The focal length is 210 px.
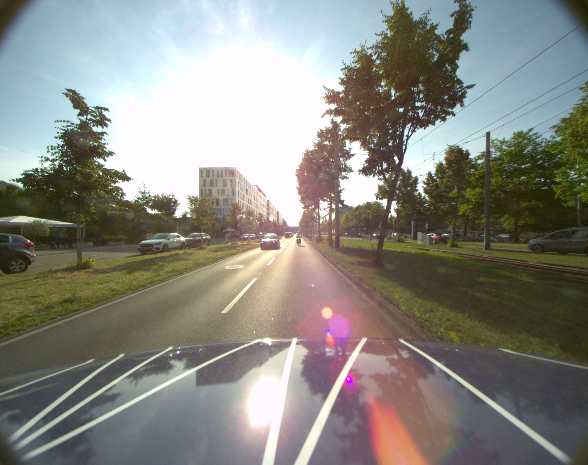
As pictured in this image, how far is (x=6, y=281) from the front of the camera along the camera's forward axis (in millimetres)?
7037

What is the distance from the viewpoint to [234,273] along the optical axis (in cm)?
887

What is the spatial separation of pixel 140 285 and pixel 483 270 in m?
12.2

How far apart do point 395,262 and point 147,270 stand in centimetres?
1146

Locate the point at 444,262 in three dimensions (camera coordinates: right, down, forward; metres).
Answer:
(7.18, 1.32, 9.95)

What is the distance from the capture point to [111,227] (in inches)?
1190

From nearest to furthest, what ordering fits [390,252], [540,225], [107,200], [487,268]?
[487,268], [107,200], [390,252], [540,225]

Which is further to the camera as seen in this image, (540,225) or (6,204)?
(540,225)

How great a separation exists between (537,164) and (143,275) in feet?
135

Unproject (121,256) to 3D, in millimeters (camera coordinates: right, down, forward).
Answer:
(-13343, 1651, 15824)

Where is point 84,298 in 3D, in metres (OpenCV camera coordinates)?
(-5.45, 1.64, 5.35)

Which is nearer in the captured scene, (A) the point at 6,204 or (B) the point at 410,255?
(B) the point at 410,255

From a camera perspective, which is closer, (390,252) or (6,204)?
(390,252)

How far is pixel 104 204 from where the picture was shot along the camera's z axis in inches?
347

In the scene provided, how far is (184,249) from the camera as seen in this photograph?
19.3 metres

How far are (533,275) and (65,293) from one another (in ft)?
47.8

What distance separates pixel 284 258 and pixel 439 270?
8.40 meters

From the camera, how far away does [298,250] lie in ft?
64.9

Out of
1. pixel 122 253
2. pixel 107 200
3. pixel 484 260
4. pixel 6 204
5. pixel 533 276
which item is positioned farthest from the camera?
pixel 6 204

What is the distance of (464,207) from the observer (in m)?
30.1

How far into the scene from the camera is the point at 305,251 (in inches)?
708

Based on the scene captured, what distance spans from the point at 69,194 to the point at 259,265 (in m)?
8.10

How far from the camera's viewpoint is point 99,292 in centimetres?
594
